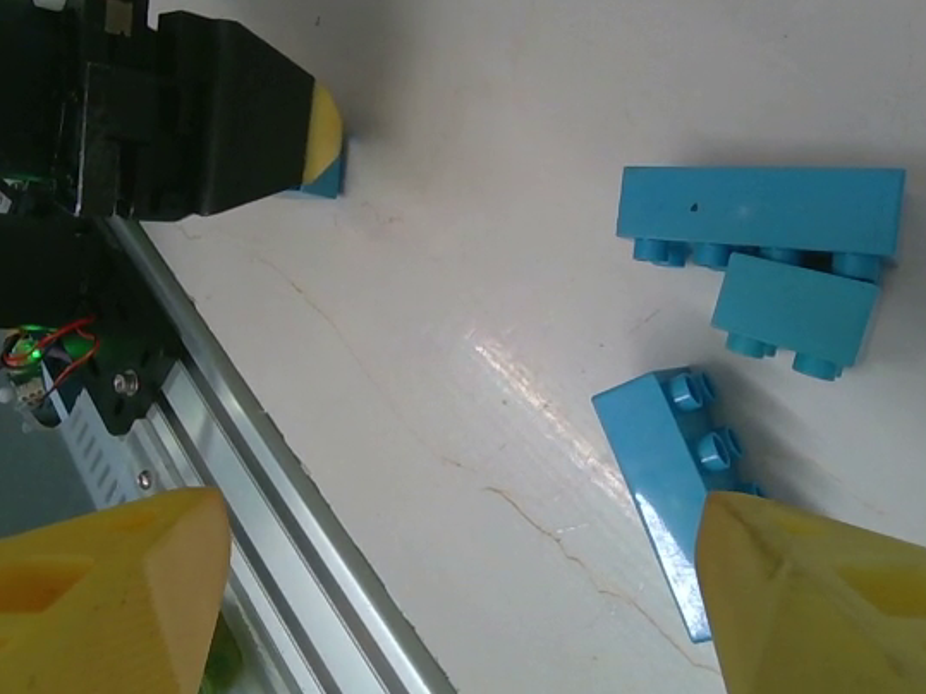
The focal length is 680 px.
For the tool tip to get to the long brick at 761,205, move it 7.1 centimeters to the right, 1.7 centimeters up and 8.2 centimeters forward.
With respect to the gripper tips, the lateral displacement of the tilted brick at 681,471 is 5.4 centimeters to the right.
The remaining forward travel before the fingers are even with the tilted brick at 681,471 is 5.9 centimeters.
